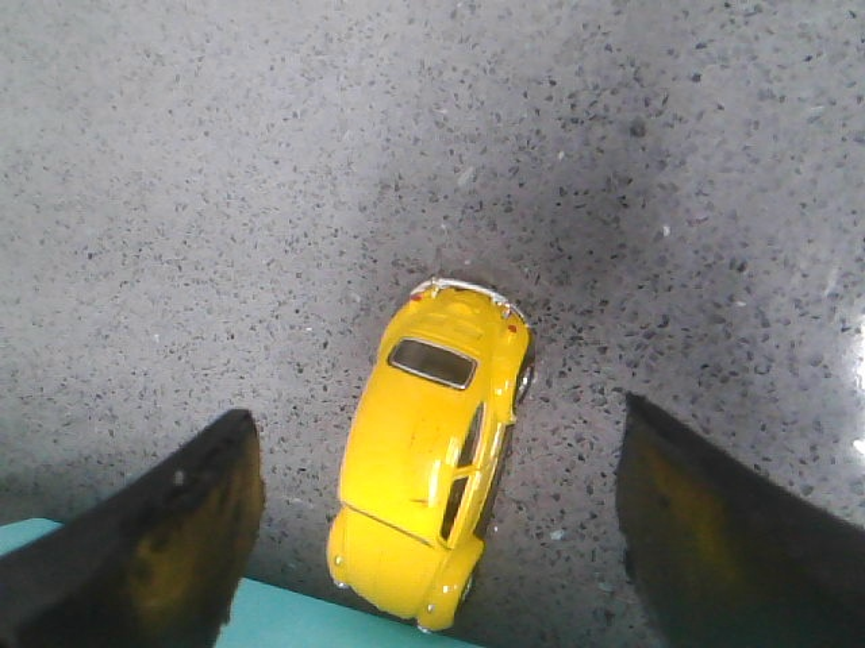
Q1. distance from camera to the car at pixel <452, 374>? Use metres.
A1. 0.188 m

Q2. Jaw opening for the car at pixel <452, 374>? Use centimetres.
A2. 4.9 cm

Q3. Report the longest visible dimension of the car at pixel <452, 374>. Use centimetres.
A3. 10.4 cm

